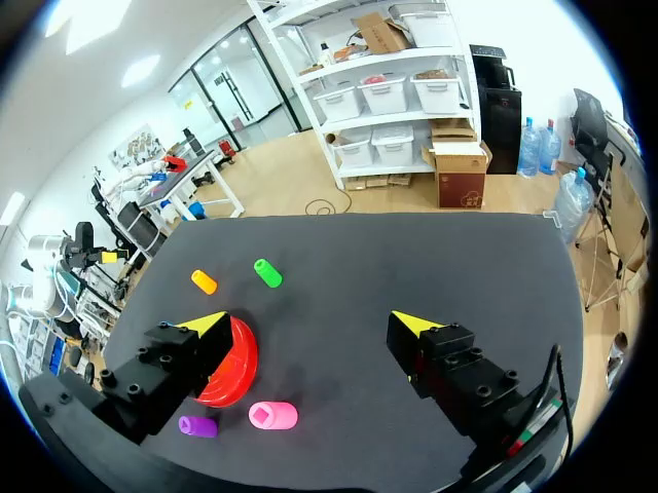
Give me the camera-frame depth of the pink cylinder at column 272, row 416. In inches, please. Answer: 6.8 inches.
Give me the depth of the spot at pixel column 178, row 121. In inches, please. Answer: 150.9 inches.
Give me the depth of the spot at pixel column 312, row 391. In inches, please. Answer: 9.1 inches.
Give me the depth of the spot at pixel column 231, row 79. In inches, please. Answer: 124.0 inches.
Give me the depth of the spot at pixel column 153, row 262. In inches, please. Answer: 26.0 inches.
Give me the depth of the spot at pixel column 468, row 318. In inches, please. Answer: 8.5 inches.
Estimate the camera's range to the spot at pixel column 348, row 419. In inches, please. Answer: 7.5 inches.
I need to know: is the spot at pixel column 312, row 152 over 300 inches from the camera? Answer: Nope.
